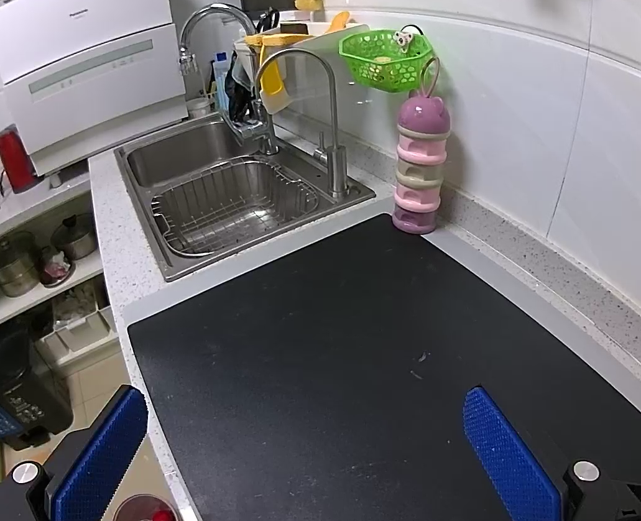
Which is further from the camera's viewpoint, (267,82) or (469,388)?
(267,82)

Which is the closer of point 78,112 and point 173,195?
point 173,195

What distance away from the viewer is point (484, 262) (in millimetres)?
541

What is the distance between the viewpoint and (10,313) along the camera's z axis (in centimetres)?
109.5

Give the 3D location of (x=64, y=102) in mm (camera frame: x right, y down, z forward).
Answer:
(-743, -479, 871)

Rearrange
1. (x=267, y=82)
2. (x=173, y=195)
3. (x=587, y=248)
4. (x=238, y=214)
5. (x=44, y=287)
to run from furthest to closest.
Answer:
(x=44, y=287) → (x=238, y=214) → (x=173, y=195) → (x=267, y=82) → (x=587, y=248)

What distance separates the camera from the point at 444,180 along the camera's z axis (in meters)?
0.61

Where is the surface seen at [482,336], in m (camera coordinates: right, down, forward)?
(0.200, 0.090, 0.435)

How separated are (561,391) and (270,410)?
33.1 cm

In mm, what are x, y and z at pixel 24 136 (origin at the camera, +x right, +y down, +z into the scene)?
(-873, -390, 845)

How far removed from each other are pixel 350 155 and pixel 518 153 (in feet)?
1.33

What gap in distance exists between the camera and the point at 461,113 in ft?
1.72

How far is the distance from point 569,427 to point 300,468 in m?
0.29

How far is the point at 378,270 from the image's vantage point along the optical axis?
21.20 inches

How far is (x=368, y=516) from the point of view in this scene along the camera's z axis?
28.1 centimetres

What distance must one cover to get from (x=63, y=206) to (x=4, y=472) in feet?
3.74

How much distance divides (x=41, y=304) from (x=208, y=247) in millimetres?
1103

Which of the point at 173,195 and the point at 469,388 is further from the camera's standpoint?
the point at 173,195

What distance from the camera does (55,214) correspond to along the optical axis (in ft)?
4.20

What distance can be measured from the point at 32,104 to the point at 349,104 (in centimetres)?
90.0

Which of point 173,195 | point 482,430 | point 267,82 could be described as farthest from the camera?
point 173,195

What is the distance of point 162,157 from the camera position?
110.8 cm

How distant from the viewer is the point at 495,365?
398mm
